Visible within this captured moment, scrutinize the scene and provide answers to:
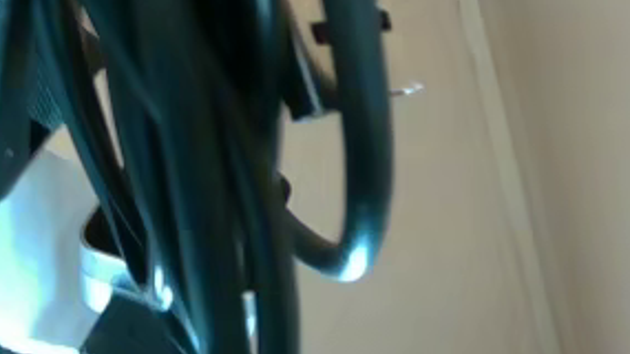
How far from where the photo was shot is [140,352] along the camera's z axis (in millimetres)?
161

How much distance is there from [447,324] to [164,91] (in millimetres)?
966

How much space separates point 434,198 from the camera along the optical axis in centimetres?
98.7

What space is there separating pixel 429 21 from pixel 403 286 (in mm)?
360

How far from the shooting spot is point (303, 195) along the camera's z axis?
98.3 centimetres

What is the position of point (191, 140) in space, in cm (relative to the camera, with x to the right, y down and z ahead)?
(-1.2, -0.4, 7.0)

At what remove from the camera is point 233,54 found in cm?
7.5

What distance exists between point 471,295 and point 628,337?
197 millimetres

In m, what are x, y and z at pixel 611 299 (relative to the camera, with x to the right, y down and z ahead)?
(0.349, 0.144, 0.893)

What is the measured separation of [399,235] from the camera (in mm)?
979

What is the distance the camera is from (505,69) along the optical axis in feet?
3.218

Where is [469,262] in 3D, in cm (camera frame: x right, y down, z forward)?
(20.6, 11.3, 99.7)

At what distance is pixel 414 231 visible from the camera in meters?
0.983

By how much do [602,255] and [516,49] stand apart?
0.275m

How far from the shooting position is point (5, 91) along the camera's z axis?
11.4 cm

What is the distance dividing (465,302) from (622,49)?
400 mm

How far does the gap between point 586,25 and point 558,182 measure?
0.220 meters

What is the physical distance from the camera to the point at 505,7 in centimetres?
94.1
